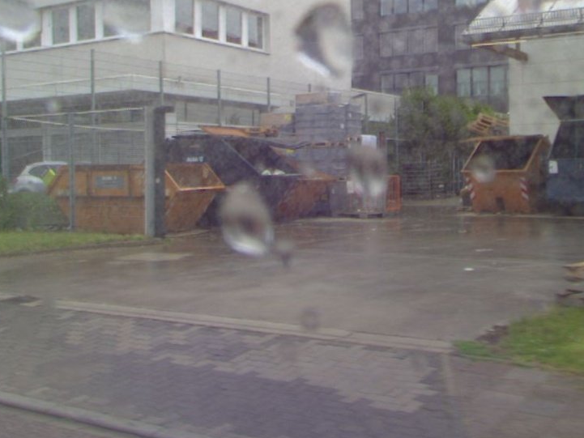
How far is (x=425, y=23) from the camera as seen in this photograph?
210ft

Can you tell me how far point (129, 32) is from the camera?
27.7 meters

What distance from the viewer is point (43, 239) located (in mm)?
14590

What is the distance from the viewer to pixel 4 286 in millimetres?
10536

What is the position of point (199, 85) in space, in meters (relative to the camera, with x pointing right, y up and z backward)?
(-3.17, 4.46, -27.34)

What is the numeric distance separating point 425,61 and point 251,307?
191 feet

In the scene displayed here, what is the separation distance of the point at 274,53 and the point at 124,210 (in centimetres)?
1626

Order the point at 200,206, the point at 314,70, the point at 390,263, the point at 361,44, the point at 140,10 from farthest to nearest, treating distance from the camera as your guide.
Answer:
the point at 361,44 → the point at 314,70 → the point at 140,10 → the point at 200,206 → the point at 390,263

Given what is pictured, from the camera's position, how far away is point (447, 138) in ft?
122

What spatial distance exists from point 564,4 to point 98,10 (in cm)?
1597

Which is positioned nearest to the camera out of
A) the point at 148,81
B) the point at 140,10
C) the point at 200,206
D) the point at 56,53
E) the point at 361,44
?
the point at 200,206

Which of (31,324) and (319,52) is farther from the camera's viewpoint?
(319,52)

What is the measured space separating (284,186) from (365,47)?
49930 millimetres

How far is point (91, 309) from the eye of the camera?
8.73 m

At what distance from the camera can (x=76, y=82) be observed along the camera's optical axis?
2619cm

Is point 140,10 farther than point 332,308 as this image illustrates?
Yes

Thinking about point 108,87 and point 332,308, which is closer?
point 332,308

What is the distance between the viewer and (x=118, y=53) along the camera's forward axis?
90.5ft

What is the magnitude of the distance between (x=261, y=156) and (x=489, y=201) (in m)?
6.56

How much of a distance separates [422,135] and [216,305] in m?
27.4

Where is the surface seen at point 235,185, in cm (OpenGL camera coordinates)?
(-129, 74, -1835)

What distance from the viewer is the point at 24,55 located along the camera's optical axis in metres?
30.3

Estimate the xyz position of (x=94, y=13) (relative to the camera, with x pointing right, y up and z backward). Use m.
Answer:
(-7.85, 7.88, -31.48)
